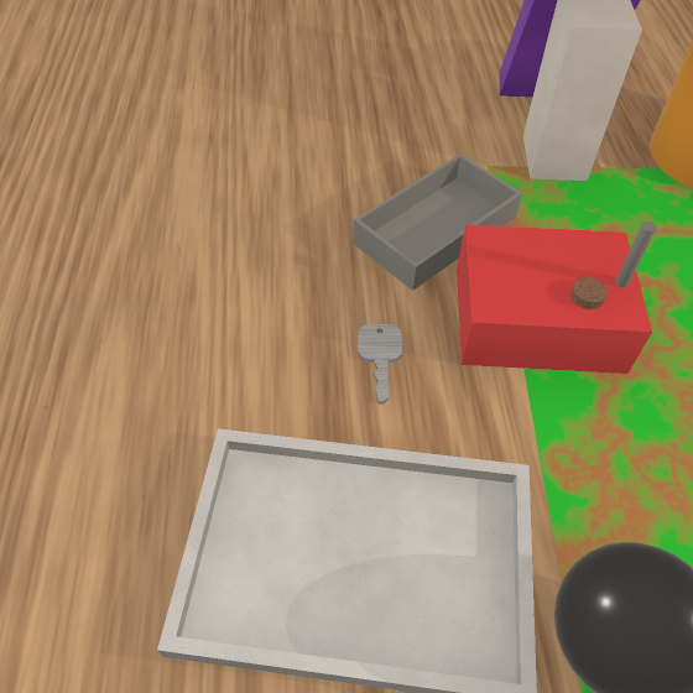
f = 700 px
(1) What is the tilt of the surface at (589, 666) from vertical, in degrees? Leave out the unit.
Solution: 13
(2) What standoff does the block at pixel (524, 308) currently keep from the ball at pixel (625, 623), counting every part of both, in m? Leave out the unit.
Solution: 0.12
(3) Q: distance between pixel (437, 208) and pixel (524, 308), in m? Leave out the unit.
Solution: 0.13
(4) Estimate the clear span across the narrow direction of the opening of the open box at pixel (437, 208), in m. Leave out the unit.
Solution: 0.05
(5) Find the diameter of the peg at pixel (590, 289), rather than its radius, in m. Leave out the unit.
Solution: 0.02
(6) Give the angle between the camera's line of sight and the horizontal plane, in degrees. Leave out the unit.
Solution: 53
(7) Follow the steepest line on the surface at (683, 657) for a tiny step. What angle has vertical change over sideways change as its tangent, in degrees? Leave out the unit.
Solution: 36
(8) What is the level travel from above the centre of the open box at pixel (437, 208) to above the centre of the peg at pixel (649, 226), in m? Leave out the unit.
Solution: 0.13
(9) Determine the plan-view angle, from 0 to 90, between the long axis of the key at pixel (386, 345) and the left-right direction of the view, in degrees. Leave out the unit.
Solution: 89
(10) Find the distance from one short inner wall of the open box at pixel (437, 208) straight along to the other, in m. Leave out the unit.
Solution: 0.10
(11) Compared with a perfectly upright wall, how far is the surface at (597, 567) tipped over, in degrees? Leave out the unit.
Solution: 39
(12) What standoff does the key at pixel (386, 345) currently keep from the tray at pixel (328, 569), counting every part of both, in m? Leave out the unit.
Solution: 0.03
